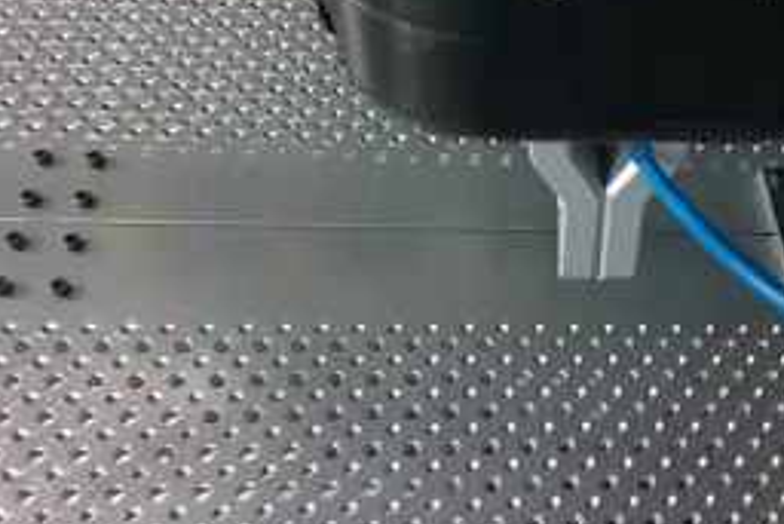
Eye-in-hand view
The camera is 46 centimetres above the tabletop.
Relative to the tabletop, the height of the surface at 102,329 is 0 centimetres.
